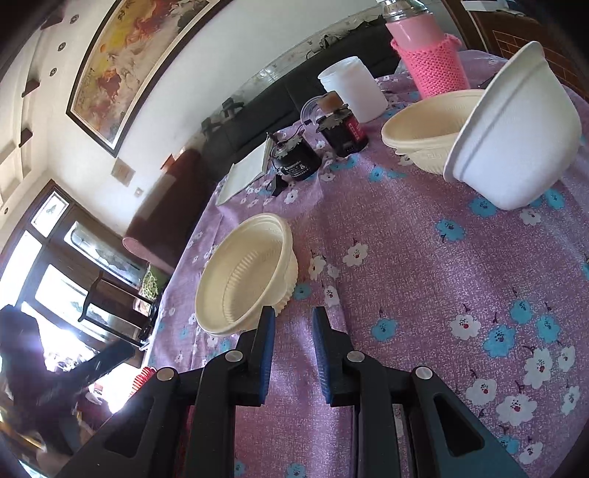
The point at x=183, y=320 and the point at x=302, y=61: which one is nearer to the camera? Answer in a sentence. -> Of the point at x=183, y=320 and the point at x=302, y=61, the one in front from the camera's view is the point at x=183, y=320.
What depth would a depth sensor at the camera report for the point at x=395, y=330? [m] Answer in a sentence. -> Looking through the camera, the point at x=395, y=330 is about 0.143 m away.
Give me the depth of the point at x=203, y=122. [m] Answer in a sentence. -> The point at x=203, y=122 lies at roughly 1.436 m from the camera.
From the point at x=302, y=61, how far is the point at x=183, y=320? [m] Answer in a sentence. -> Measured point to point, the point at x=302, y=61 and the point at x=183, y=320 are 1.600 m apart.
The point at x=392, y=122 — depth? [m] Answer in a sentence. -> The point at x=392, y=122 appears at a camera distance of 0.200 m.
Does the point at x=122, y=254 lie farther from the camera than the point at x=344, y=299? Write 1 for yes and 0 for no. -> 1
how far apart the point at x=203, y=122 and the point at x=392, y=122
[m] Answer in a sentence. -> The point at x=203, y=122 and the point at x=392, y=122 are 1.704 m apart.
